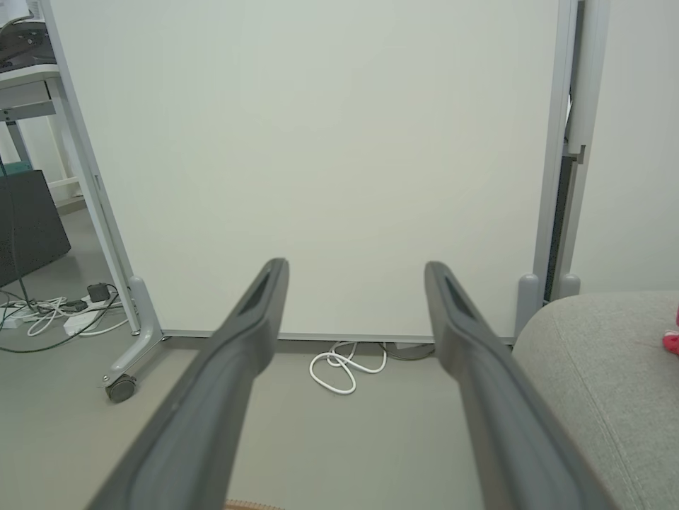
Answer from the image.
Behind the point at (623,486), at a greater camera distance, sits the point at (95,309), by 102.4 cm.
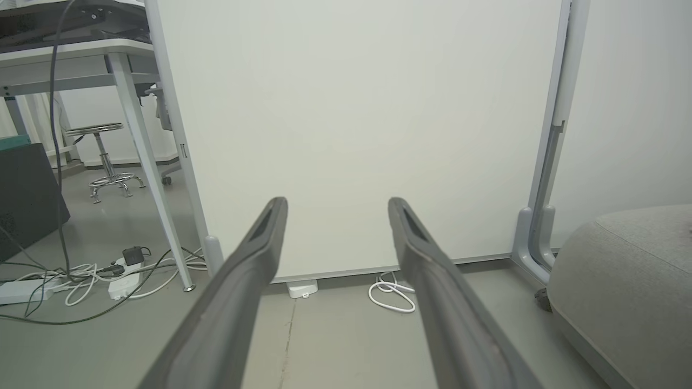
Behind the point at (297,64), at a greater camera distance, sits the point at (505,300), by 16.1 cm.
